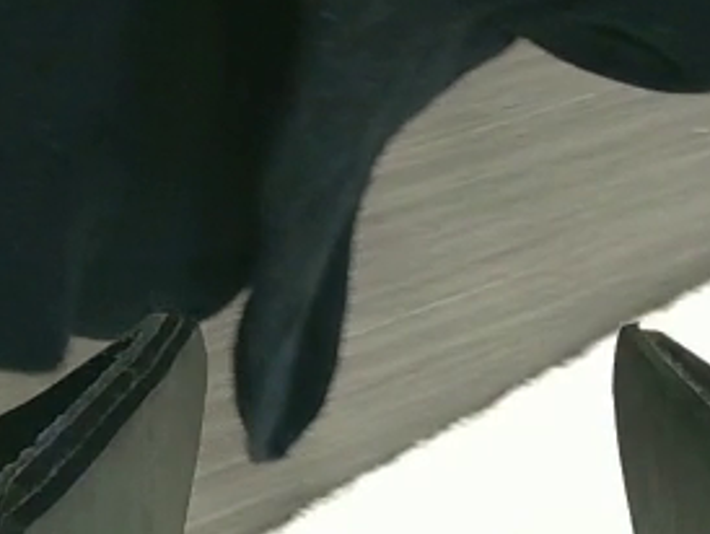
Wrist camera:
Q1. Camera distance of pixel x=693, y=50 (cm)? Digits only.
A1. 17.5

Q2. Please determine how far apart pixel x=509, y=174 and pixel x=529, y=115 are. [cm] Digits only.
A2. 3.2

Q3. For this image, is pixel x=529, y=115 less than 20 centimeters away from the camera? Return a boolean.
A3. False

